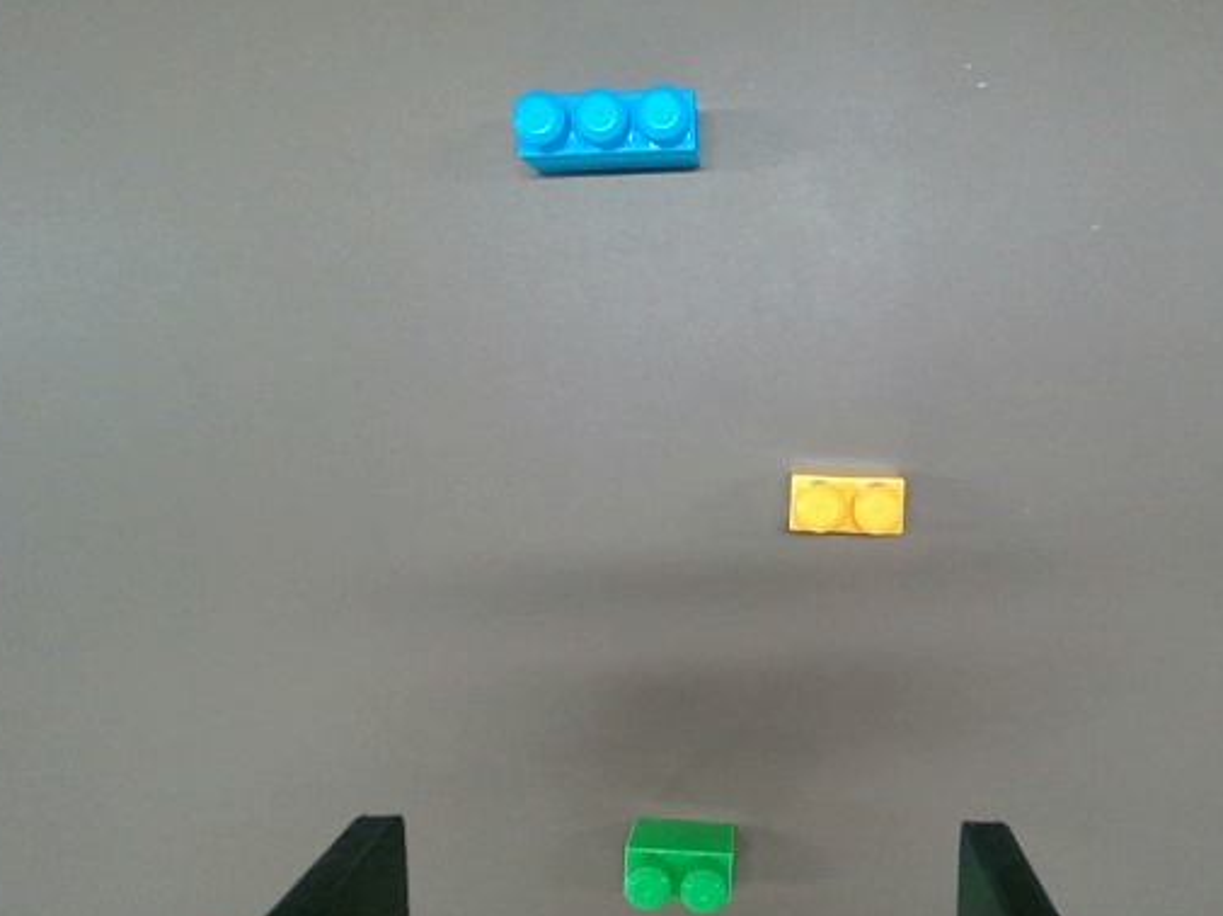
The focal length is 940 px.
Width-wise, the green two-stud brick located at [684, 863] comes in at 6 cm.
The distance from the camera to the green two-stud brick located at [684, 863] is 55 cm.
The estimated distance from the yellow block located at [848, 505] to the blue three-stud brick located at [606, 132] is 23 cm.
